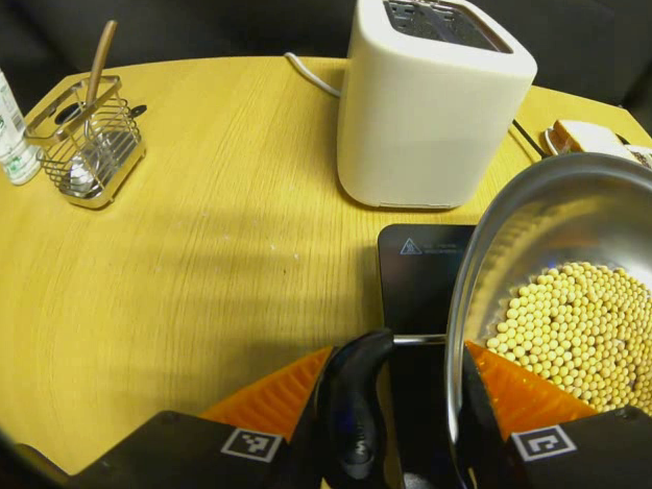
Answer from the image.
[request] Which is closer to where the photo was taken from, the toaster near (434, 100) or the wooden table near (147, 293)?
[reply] toaster
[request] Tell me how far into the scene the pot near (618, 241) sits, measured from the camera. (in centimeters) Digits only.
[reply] 17.9
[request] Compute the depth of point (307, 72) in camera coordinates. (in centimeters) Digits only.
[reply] 41.8
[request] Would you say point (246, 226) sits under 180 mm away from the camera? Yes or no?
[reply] No
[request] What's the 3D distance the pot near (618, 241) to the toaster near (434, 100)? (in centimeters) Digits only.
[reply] 18.0
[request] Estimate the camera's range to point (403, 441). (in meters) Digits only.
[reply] 0.142
